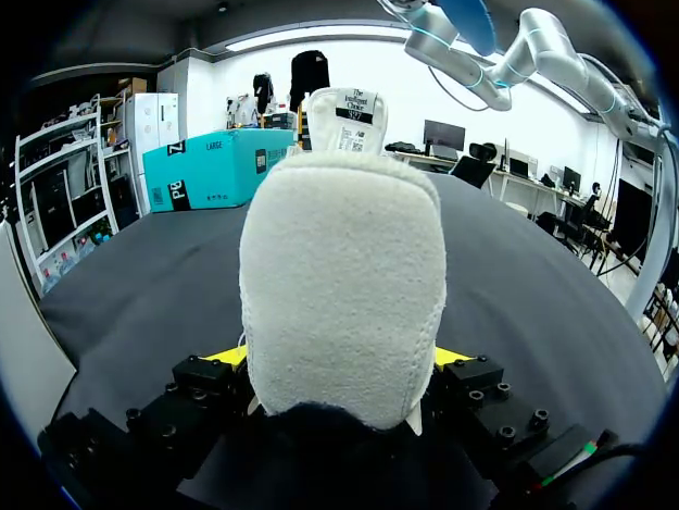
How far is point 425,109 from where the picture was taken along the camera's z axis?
8.388ft

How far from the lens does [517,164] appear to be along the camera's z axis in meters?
2.35

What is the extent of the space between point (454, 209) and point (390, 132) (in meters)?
2.88

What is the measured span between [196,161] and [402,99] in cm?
313.3

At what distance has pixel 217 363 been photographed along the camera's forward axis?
0.07 metres

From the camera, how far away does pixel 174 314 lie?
15.7cm

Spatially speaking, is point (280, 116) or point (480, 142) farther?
point (480, 142)

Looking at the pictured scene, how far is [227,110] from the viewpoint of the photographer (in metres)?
2.78

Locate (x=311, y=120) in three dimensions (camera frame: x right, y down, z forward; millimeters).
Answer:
(-22, -106, 157)

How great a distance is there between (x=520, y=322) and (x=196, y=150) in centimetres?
55.8

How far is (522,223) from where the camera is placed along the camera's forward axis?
1.286 ft

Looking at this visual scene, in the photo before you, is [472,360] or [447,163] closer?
[472,360]

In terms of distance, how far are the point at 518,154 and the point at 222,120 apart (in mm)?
4628

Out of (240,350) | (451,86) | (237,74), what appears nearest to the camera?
(240,350)

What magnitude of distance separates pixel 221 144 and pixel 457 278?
433 mm

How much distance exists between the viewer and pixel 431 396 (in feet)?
0.24

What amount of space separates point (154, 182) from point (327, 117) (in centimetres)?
49.2

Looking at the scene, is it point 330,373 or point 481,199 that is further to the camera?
point 481,199

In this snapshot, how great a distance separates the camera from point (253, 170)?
45.6cm

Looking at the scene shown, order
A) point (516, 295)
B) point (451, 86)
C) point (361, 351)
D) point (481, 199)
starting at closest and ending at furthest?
point (361, 351) → point (516, 295) → point (481, 199) → point (451, 86)

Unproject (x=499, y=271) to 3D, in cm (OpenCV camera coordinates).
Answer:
(19.0, 1.9, 22.5)

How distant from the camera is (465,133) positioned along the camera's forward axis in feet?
8.32

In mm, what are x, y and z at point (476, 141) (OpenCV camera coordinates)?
(2006, -1669, 2634)
